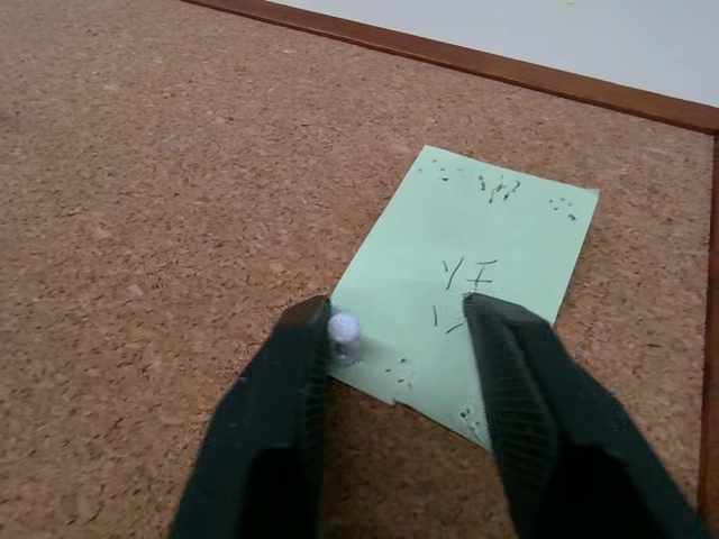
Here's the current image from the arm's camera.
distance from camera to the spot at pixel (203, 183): 13.7cm
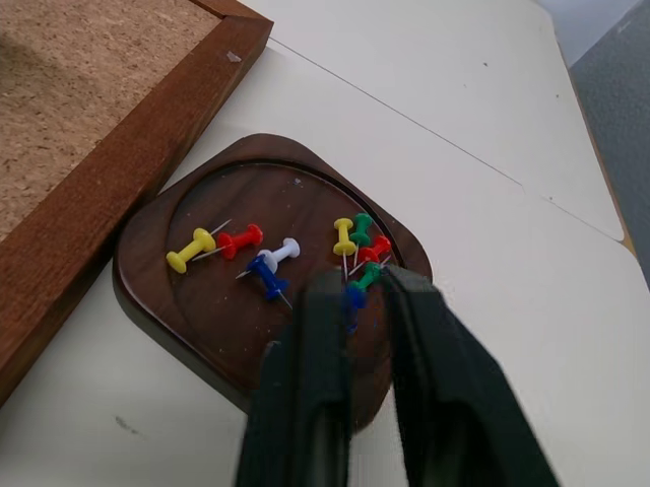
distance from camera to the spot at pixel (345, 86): 20.8cm
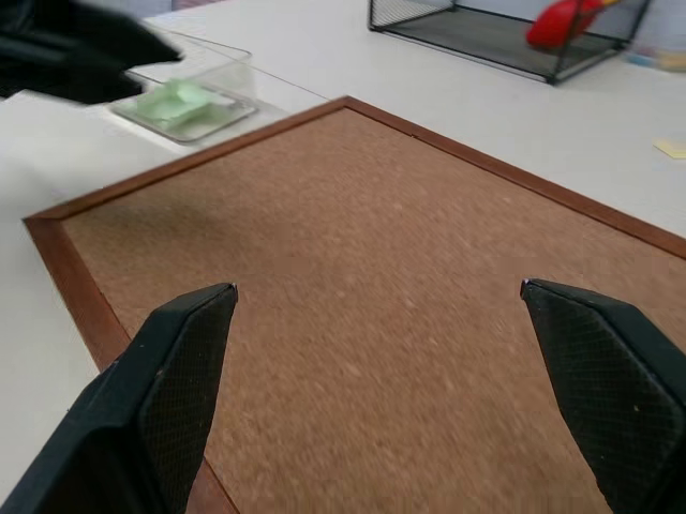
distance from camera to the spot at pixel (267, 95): 41.6cm
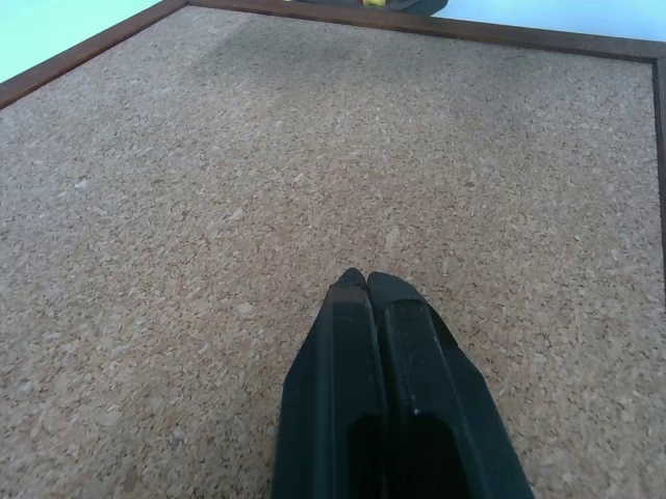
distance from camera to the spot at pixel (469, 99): 16.7cm
